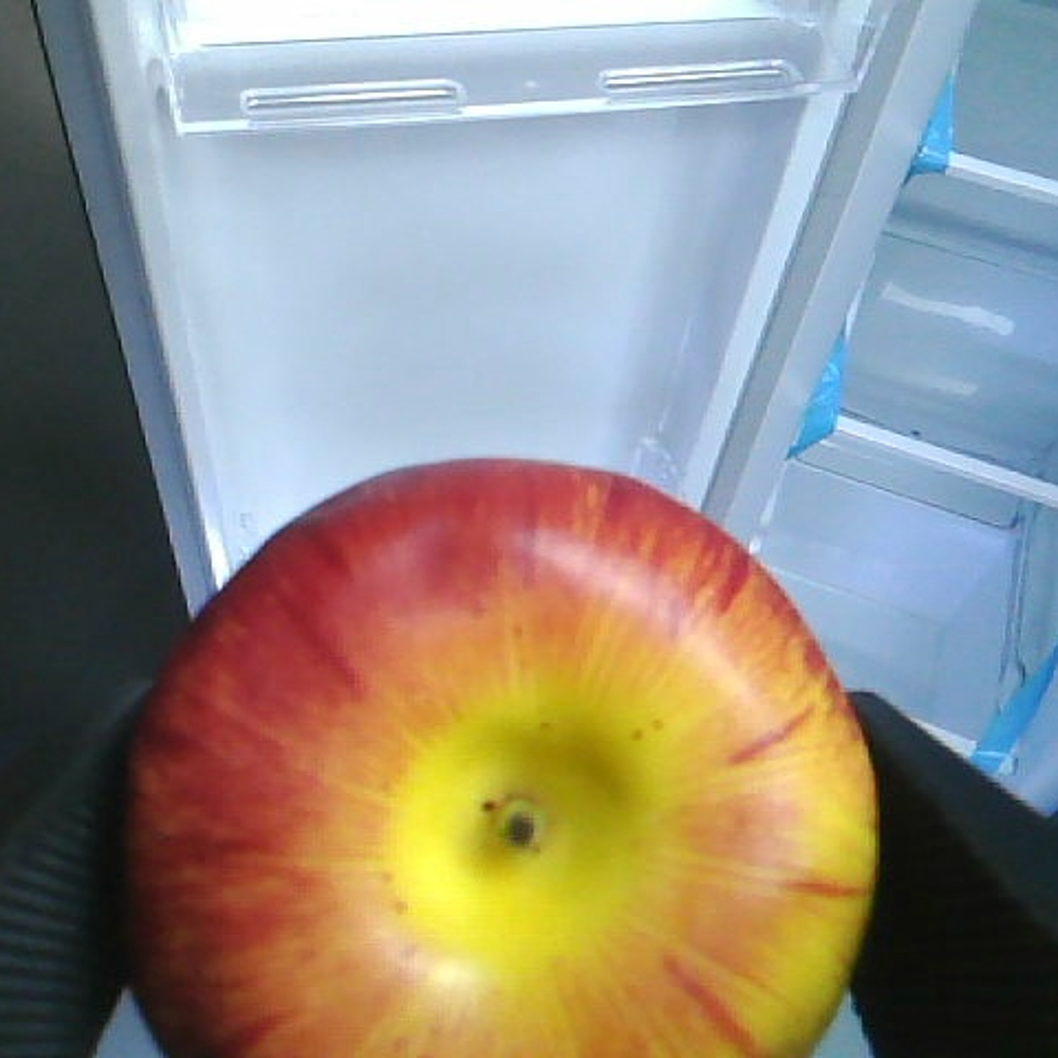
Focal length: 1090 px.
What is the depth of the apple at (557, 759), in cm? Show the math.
Actual span ≈ 6.5 cm
Edge pixels: (133, 759), (867, 759)
Span in the image = 867 - 133 = 734 px
Distance = focal length · actual span / span in the image = 1090 · 6.5 / 734 = 9.7 cm
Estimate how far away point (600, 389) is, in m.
0.636
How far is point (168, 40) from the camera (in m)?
0.394
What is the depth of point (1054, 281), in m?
1.077
